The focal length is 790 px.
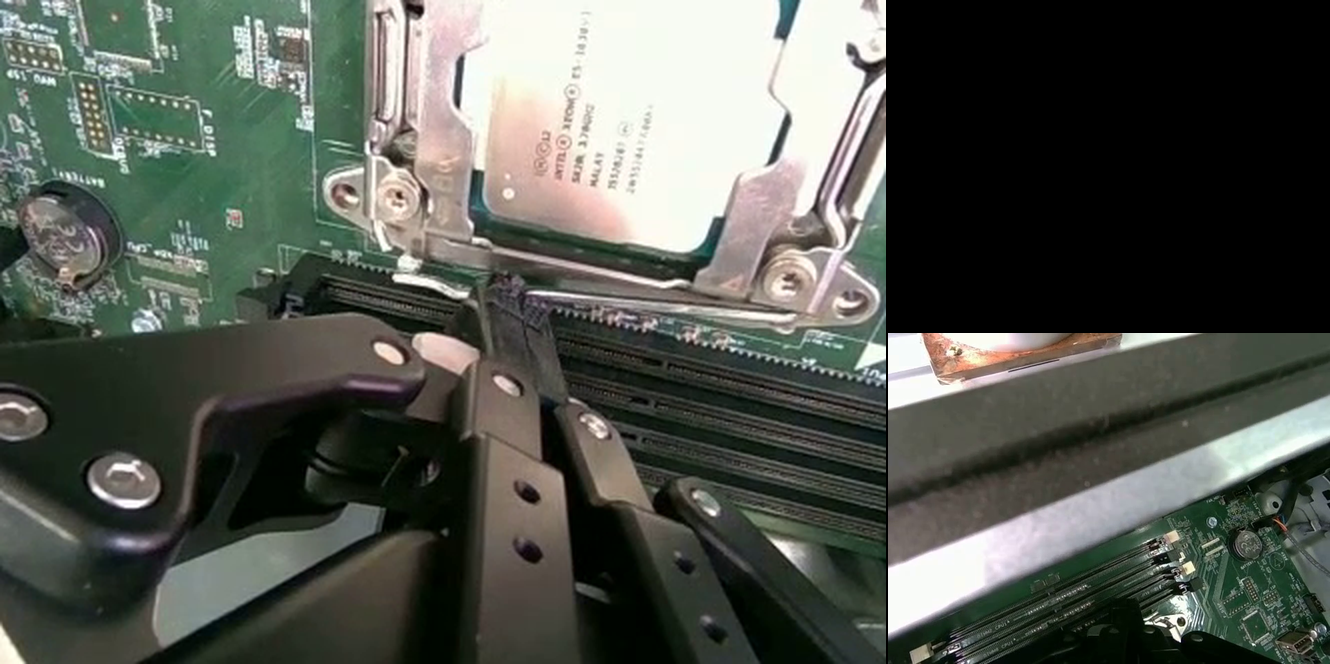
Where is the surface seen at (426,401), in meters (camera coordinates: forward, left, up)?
(0.114, 0.002, -0.010)

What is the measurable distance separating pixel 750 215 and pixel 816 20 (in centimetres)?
3.0

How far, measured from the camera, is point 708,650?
0.262 ft

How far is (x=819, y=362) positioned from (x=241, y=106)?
119 mm

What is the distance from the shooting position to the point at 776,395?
5.96 inches

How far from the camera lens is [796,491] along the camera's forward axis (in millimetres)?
163

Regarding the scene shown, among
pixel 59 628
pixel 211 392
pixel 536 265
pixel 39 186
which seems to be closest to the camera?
pixel 59 628

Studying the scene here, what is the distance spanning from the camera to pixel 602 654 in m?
0.084

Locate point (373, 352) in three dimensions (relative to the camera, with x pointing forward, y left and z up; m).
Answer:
(0.110, 0.010, -0.003)

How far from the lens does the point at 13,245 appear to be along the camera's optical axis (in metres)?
0.185

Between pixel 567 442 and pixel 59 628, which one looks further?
pixel 567 442

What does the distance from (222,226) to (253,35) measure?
43 mm

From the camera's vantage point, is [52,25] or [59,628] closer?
[59,628]

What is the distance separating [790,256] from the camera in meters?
0.131

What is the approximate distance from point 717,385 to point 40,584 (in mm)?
125

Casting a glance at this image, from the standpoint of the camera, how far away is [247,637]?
0.066m

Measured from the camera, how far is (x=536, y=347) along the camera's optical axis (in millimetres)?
139

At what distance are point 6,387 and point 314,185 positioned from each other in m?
0.091

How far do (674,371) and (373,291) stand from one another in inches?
2.43

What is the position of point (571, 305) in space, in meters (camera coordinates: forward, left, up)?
(0.154, -0.025, 0.005)

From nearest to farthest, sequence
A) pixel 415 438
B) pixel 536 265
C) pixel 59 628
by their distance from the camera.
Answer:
pixel 59 628 → pixel 415 438 → pixel 536 265

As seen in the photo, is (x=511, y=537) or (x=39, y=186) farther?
(x=39, y=186)

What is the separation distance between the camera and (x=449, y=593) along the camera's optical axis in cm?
7.8
